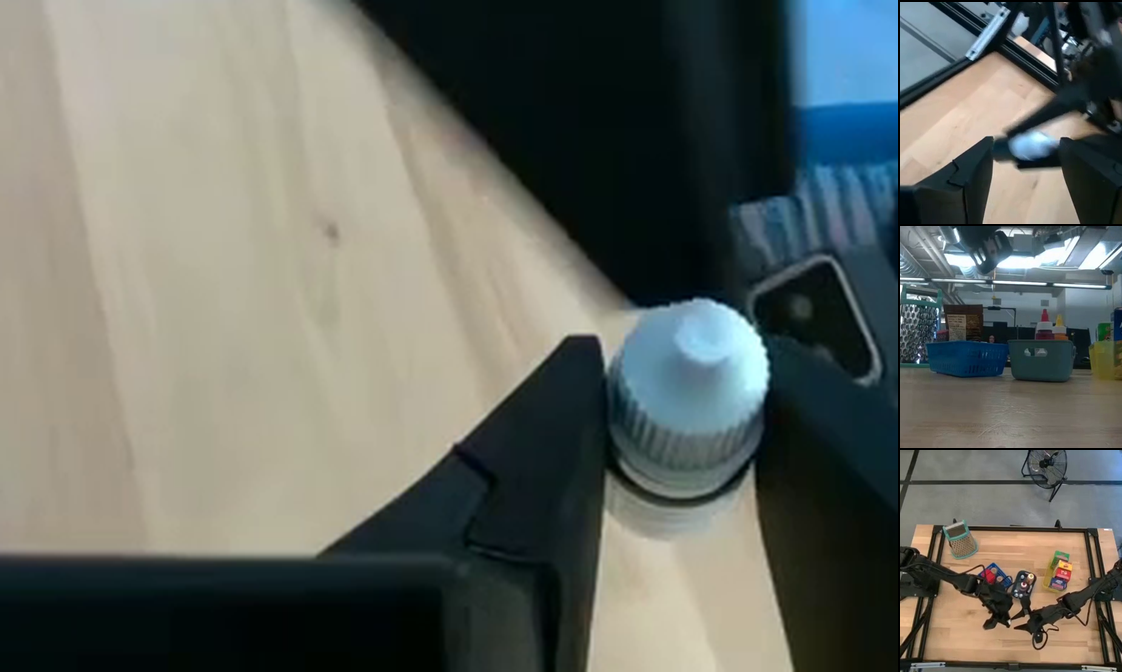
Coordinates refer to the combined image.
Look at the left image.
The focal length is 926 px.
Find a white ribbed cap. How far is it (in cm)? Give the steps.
Position in the image: (685, 388)
Opposite edges: (611, 401), (765, 401)
Size in the image = 765 − 611 = 154 px
Real size ≈ 1.5 cm
Depth = focal length × real size / size in the image = 926 × 1.5 / 154 = 9.0 cm
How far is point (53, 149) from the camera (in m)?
0.251
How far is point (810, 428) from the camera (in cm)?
8.2
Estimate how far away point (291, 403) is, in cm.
25.0
